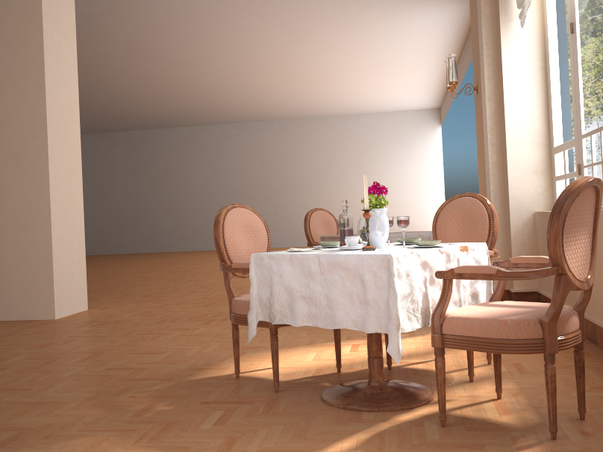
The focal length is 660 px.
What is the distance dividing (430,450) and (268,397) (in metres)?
0.99

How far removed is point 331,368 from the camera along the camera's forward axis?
3.66 metres

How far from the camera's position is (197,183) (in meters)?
21.1

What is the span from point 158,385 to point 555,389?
6.44 feet

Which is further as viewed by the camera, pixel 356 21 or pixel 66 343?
pixel 356 21

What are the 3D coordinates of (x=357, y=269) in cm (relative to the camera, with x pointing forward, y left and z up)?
(261, -22, -17)

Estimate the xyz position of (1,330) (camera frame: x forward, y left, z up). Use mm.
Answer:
(5585, 2558, -893)

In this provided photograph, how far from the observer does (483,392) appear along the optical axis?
3041mm

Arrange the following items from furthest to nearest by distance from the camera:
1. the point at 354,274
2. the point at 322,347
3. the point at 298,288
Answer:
the point at 322,347 > the point at 298,288 > the point at 354,274

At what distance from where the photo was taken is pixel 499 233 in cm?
578

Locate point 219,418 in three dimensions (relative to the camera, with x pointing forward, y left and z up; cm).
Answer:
(280, 35, -81)

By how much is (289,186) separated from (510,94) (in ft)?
50.0

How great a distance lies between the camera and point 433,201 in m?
20.0

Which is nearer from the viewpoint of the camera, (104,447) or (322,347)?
(104,447)

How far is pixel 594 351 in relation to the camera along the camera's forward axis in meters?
3.80

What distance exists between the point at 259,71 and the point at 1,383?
36.3 ft

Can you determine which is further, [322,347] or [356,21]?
[356,21]

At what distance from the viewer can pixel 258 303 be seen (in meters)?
3.00

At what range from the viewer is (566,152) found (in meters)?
5.05

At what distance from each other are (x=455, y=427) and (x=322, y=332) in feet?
7.58

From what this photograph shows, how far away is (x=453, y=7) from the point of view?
10.3 m

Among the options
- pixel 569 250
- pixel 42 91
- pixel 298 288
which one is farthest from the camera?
pixel 42 91

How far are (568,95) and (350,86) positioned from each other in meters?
11.4
